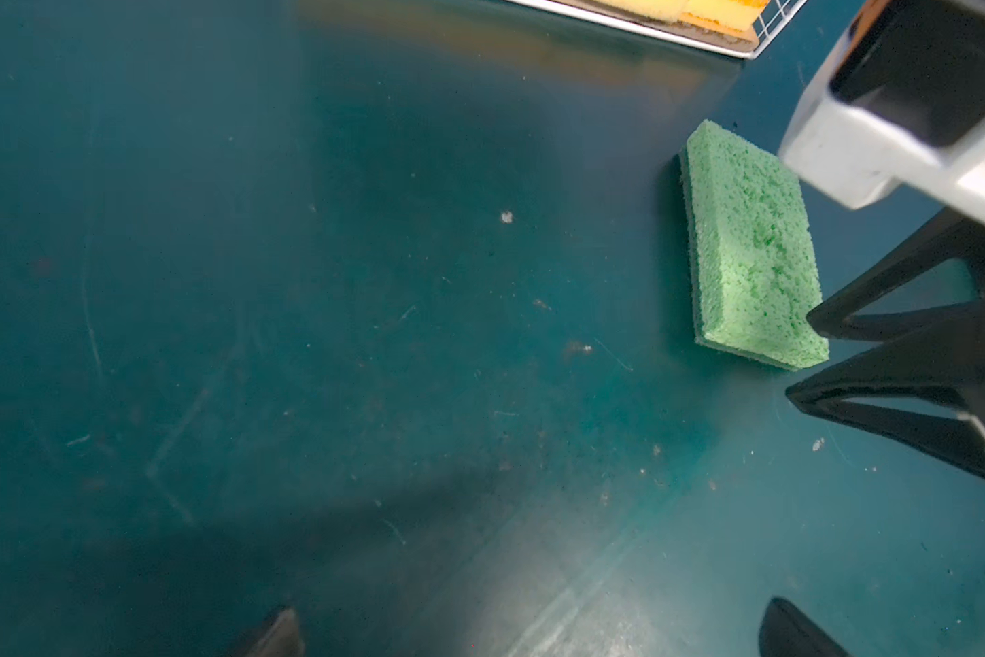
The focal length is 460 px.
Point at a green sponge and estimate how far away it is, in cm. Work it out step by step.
Location: (752, 247)
Endpoints: (743, 138), (763, 363)
Size in pixels = √((763 - 743)² + (363 - 138)²) = 226 px
Physical size ≈ 11.4 cm
Depth = focal length · physical size / size in pixels = 460 · 11.4 / 226 = 23.2 cm
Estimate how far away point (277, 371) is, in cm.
14.1
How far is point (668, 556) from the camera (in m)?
0.176
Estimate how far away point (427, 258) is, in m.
0.173
